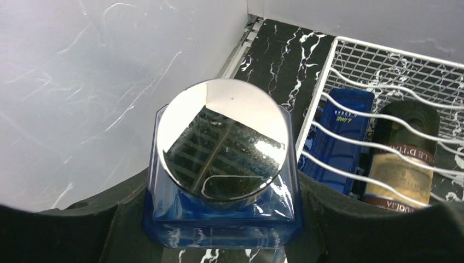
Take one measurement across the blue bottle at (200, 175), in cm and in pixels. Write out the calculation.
Physical span ~ 5.8 cm
Edges: (149, 177), (297, 174)
Span in pixels = sqrt((297 - 149)**2 + (177 - 174)**2) = 148 px
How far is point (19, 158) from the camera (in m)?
0.21
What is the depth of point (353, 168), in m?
0.31
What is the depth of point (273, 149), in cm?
8.2
